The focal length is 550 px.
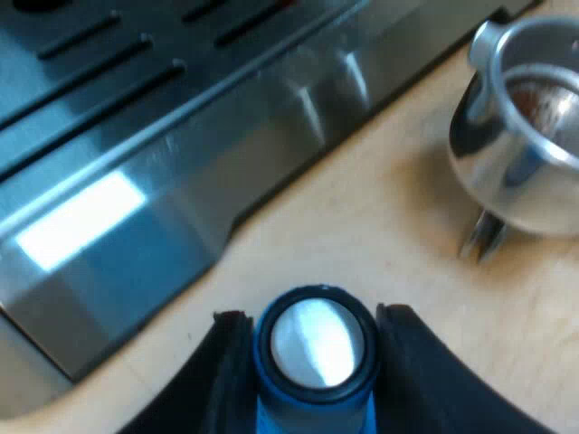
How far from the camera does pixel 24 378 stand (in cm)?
14.3

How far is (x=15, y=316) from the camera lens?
13.3 cm

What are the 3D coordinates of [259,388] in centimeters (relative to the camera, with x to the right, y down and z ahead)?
(-0.7, 3.0, 10.6)

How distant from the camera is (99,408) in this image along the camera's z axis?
169 millimetres

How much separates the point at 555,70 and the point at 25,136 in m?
0.160

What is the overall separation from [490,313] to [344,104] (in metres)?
0.087

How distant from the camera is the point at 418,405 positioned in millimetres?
84

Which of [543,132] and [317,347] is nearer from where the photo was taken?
[317,347]

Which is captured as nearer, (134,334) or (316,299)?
(316,299)

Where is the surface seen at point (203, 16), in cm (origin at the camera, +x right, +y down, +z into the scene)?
(-3.0, -6.9, 17.8)

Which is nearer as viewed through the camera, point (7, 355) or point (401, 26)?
point (7, 355)

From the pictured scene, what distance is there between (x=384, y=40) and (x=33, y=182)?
119 mm

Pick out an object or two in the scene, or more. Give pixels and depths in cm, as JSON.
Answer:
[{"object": "blue tamper", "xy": [315, 348], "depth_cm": 10.5}, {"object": "espresso machine", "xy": [136, 181], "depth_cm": 14.7}]

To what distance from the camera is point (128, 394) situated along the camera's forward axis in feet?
0.562

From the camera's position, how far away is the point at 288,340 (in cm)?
10.5

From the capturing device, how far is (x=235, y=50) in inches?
6.70

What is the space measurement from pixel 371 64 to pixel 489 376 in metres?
0.110

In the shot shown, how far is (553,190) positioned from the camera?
146 mm
